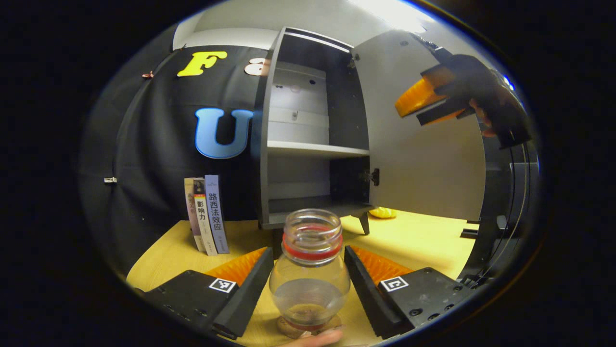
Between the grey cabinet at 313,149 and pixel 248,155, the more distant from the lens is pixel 248,155.
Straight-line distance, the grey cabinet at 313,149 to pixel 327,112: 0.480 m.
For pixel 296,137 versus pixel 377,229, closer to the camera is pixel 377,229.
